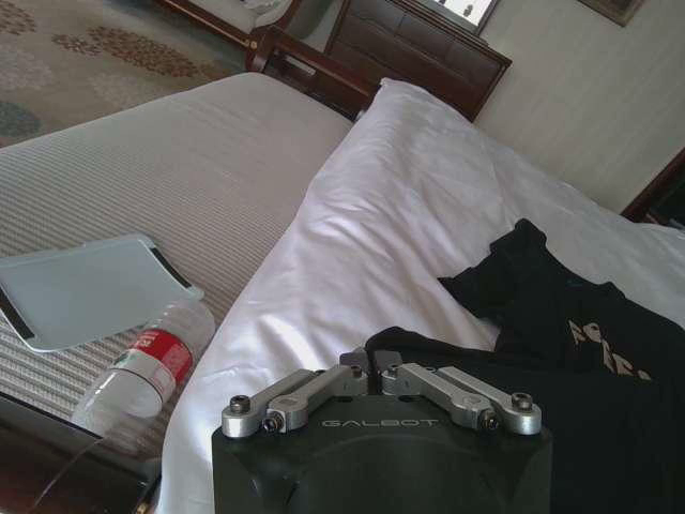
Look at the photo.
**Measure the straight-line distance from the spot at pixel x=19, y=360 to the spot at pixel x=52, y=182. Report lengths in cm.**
roughly 32.4cm

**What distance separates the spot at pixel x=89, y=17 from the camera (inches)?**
roughly 96.2in

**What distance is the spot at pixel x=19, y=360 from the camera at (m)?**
roughly 0.395m

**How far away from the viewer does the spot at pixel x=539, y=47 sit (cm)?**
roughly 309.1cm

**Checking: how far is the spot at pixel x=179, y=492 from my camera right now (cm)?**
roughly 24.2cm

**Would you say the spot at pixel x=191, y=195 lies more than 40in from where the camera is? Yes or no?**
no

